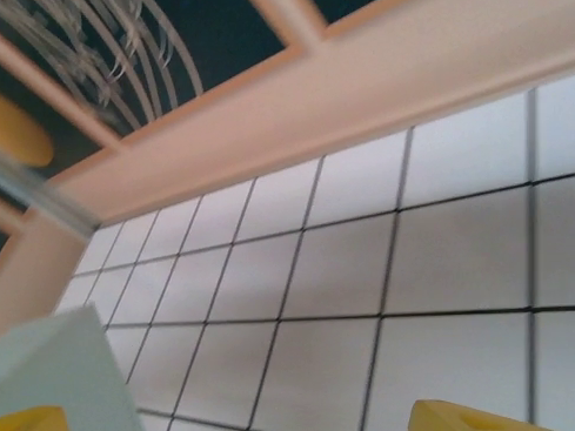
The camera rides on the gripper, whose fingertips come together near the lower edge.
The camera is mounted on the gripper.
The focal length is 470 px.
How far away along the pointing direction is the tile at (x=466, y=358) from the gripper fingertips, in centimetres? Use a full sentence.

The gripper's remaining advance to be level with the tile at (x=466, y=358) is 16.6cm.

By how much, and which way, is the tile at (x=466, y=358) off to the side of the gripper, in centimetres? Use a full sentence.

Laterally, the tile at (x=466, y=358) lies away from the gripper tips by 14.9cm right.

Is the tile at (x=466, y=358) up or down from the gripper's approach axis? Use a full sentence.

In the gripper frame, the vertical direction toward the tile at (x=466, y=358) is down.

